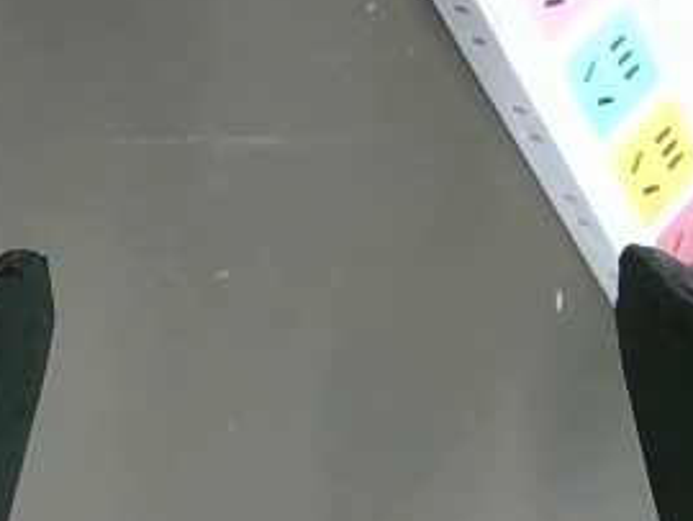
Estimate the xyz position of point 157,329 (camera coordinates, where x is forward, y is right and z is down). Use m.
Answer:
(0.299, -0.056, 0.020)

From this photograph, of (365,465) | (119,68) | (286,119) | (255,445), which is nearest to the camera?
(119,68)

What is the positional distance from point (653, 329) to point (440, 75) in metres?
0.203

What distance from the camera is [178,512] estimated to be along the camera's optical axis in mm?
323

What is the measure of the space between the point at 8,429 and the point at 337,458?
8.85 inches

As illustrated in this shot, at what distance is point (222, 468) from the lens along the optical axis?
327 millimetres

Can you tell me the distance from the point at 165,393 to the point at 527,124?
0.470 ft

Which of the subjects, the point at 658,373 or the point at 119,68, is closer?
the point at 658,373

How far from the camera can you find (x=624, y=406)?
424 mm

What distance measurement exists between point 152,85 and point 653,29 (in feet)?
0.543

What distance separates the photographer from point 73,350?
28.7 centimetres

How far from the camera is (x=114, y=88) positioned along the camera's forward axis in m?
0.269

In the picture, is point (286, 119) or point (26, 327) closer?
point (26, 327)

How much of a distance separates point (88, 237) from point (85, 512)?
86mm

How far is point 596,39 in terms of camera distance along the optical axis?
0.314m

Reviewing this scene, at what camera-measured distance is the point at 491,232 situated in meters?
0.356

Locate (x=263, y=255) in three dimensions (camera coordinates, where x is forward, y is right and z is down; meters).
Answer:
(0.310, -0.026, -0.002)

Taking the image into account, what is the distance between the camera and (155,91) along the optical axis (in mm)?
275

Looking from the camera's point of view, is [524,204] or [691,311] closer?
[691,311]

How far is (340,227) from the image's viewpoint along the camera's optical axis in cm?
32.2

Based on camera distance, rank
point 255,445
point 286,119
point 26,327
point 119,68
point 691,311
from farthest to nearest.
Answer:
point 255,445, point 286,119, point 119,68, point 26,327, point 691,311

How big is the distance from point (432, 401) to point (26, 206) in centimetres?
16.5

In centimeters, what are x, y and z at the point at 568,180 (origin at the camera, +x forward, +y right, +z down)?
(33.7, 7.4, -2.7)
